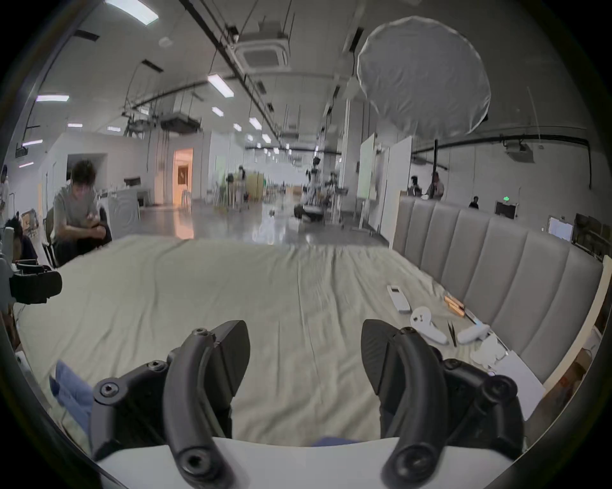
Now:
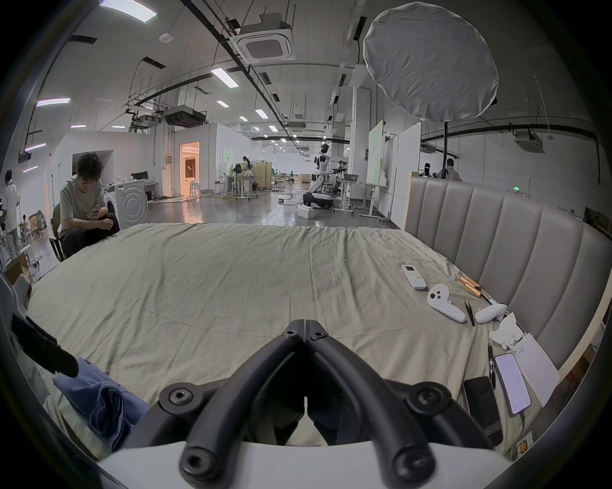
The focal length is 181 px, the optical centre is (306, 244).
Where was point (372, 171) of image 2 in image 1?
[363, 184]
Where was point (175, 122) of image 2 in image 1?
[169, 128]
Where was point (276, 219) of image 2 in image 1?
[266, 231]
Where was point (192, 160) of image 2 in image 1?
[185, 168]
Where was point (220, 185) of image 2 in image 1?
[212, 194]
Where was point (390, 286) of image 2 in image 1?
[375, 309]
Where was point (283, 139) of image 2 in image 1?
[276, 149]
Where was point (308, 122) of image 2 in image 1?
[301, 133]
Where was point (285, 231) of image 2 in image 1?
[275, 249]
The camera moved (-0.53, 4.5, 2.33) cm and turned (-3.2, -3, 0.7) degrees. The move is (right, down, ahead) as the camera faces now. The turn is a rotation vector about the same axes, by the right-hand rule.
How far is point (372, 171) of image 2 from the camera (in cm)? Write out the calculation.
Same point in image 1: (363, 184)
Lens distortion: too large to triangulate
Depth ~ 372.3 cm
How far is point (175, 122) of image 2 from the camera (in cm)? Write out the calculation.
Same point in image 1: (169, 128)
Lens distortion: too large to triangulate
Depth ~ 443.3 cm
